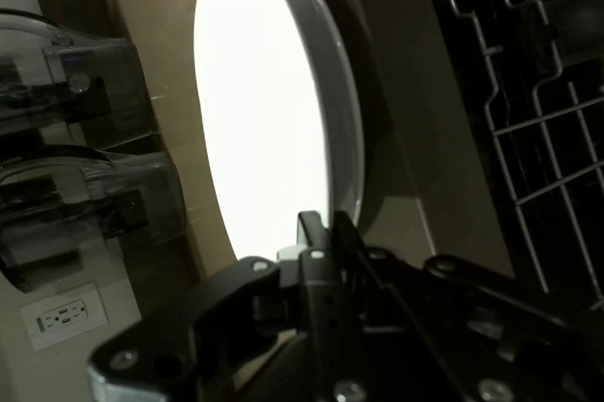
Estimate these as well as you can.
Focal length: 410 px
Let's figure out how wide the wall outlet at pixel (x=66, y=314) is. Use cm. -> 8
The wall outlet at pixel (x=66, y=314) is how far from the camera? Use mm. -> 699
